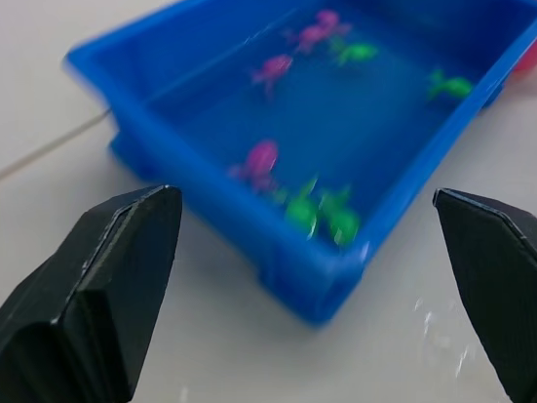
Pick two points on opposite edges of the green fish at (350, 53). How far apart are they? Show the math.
True size ≈ 3.6 cm
Edge pixels: (330, 49), (371, 59)
Size in pixels = √((371 − 330)² + (59 − 49)²) = 42 px
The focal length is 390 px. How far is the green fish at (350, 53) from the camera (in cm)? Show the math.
Depth = focal length × true size / size in pixels = 390 × 3.6 / 42 = 33.4 cm
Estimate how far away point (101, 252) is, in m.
0.062
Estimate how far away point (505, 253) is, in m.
0.070
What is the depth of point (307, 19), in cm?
34.5
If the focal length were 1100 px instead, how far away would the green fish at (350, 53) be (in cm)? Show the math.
Depth = focal length × true size / size in pixels = 1100 × 3.6 / 42 = 94.3 cm
